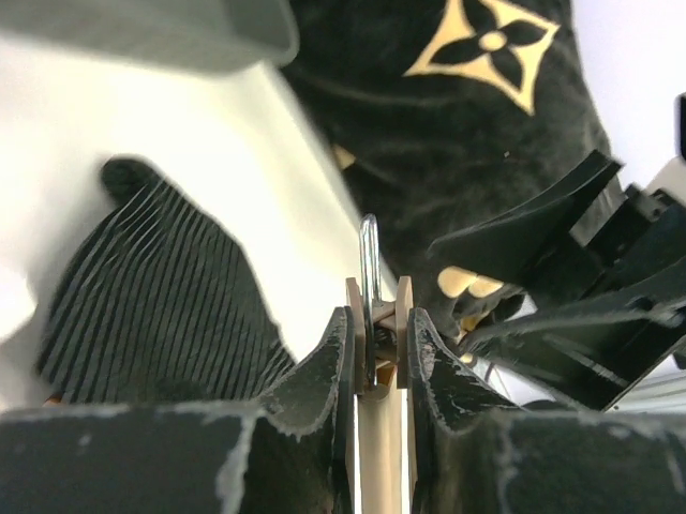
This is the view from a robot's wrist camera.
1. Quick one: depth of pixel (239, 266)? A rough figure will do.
0.31 m.
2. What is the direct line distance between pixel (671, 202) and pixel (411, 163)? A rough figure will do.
0.29 m.
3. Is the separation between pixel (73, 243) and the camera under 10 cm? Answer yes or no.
No.
